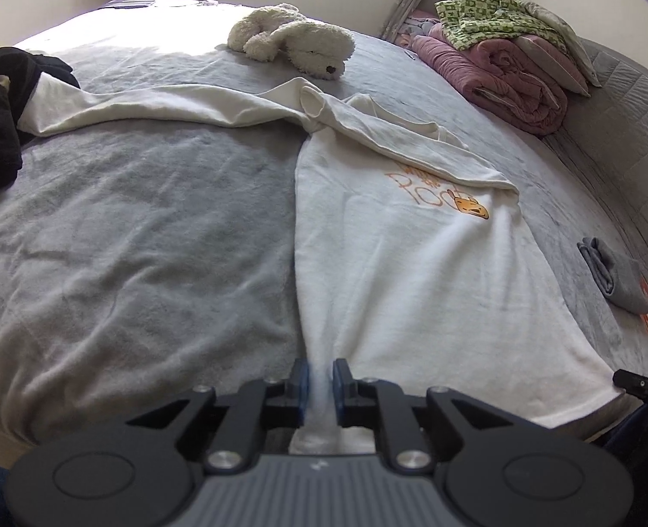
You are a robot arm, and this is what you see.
Operator: distance from camera to point <477, 265>? (in inches) Roughly is fine.
Robot: 12 inches.
Operator: Of point <477, 272> and point <466, 223>, which is a longer way from the camera?
Robot: The farther one is point <466, 223>.
Operator: Is it more than 8 inches from the camera to point <430, 424>? True or false?
Robot: false
Operator: Does point <223, 333> fall at a range of less than 4.2 inches from the camera? True or false?
Robot: false
Operator: I need to know which is nearer the camera, point <129, 521> or point <452, 221>.
Robot: Going with point <129, 521>.
